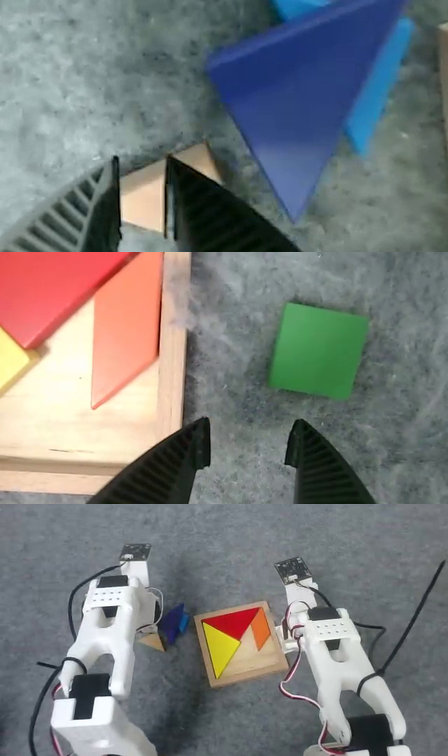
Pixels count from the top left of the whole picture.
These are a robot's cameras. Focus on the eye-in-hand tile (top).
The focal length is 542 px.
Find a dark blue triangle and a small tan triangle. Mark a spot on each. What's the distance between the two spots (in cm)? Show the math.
Dark blue triangle: pixel (308, 84), depth ≈ 11.5 cm
Small tan triangle: pixel (145, 200), depth ≈ 13.4 cm
Difference across the image ≈ 4.5 cm
Depth difference = 13.4 - 11.5 = 1.9 cm
Distance = √(difference across the image² + depth difference²) = √(4.5² + 1.9²) = 4.9 cm
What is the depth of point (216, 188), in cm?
11.5
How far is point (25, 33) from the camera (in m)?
0.128
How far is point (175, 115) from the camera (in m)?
0.136
